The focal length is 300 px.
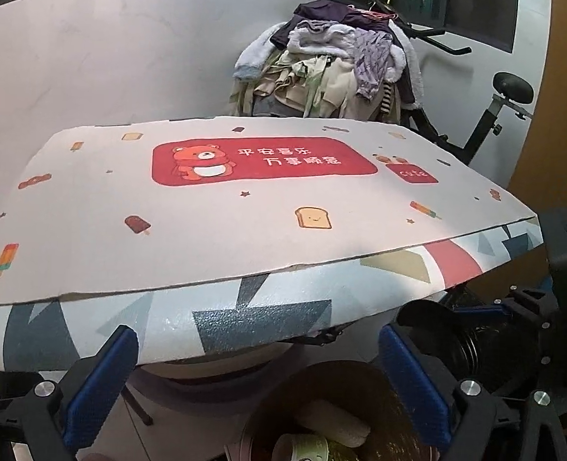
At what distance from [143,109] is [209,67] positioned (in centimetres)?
35.4

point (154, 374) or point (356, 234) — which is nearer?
point (356, 234)

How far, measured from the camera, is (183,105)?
4.000 feet

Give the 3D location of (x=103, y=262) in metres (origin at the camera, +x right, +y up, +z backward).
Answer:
(-0.173, -0.030, -0.250)

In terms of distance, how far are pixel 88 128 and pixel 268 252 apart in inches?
22.15

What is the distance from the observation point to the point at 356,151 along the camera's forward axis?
58.5cm

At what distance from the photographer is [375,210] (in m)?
0.40

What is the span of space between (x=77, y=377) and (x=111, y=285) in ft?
0.62

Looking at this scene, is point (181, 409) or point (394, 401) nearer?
point (394, 401)

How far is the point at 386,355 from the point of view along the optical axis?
10.6 cm

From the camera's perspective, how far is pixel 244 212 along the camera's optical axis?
351 mm

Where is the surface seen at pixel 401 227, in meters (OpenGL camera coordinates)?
(0.155, 0.005, -0.371)

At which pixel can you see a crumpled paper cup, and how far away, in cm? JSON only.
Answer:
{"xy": [302, 456], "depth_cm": 32.9}

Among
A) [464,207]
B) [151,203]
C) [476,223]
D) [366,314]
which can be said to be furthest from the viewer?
[464,207]

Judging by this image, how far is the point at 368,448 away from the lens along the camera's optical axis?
0.41 meters

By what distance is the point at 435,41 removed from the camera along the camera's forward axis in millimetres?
1238

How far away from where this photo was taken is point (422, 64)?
1438 millimetres

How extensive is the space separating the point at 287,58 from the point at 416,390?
1.19 m
